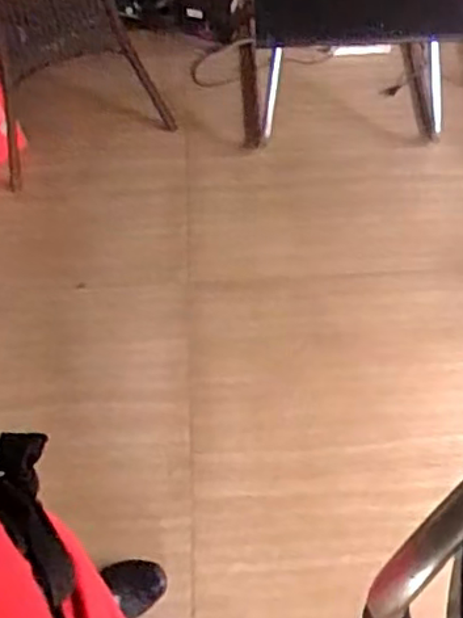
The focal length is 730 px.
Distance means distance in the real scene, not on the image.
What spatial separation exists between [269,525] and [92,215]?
84.6 centimetres

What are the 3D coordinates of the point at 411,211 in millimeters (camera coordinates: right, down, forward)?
(461, -249, 1850)

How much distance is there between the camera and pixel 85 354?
1.702 meters

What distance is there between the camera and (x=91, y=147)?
73.04 inches

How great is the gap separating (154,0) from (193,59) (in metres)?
0.210

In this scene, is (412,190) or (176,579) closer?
(176,579)

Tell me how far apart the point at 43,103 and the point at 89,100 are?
113 mm

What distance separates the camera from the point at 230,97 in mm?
1939

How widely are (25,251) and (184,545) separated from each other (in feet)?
2.596

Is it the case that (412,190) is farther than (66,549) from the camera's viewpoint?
Yes

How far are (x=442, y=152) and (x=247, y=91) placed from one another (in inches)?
21.41

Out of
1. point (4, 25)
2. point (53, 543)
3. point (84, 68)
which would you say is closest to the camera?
point (53, 543)

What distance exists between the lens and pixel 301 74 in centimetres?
198.1

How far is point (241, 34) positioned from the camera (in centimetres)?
197.4

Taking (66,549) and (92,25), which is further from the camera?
(92,25)

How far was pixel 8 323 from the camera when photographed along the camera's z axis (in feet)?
5.690

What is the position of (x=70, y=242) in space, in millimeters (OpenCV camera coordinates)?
(-390, -163, 1797)

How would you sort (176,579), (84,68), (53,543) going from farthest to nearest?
1. (84,68)
2. (176,579)
3. (53,543)

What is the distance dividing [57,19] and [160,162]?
1.369 feet

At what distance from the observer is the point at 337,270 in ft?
5.920

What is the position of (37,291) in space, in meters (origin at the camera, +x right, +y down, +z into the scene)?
(-0.457, -0.042, 1.761)

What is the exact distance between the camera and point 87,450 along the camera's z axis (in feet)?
5.209

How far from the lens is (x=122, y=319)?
1728 millimetres
